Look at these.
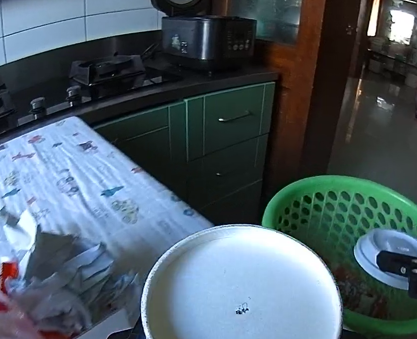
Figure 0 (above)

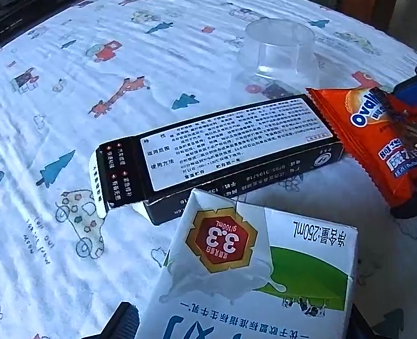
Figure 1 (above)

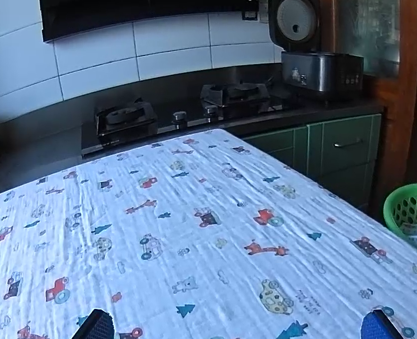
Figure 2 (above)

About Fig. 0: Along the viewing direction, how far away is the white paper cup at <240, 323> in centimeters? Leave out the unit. 6.7
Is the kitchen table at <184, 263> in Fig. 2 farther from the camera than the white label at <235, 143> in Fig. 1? Yes
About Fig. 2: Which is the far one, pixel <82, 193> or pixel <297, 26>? pixel <297, 26>
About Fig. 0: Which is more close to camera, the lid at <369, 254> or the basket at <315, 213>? lid
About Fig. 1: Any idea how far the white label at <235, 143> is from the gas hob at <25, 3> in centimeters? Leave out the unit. 68.3
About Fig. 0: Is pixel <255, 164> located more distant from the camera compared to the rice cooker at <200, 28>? Yes
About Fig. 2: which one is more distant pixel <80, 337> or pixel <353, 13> pixel <353, 13>
